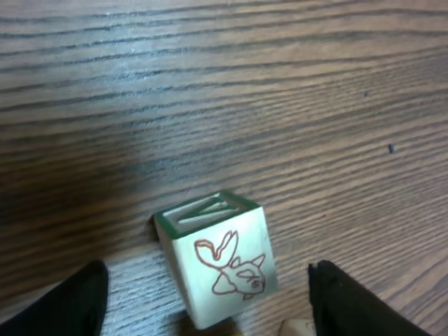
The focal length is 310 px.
What's the fingertip-to-target distance if the target is the cream block @ [219, 267]?
-> 0.4 inches.
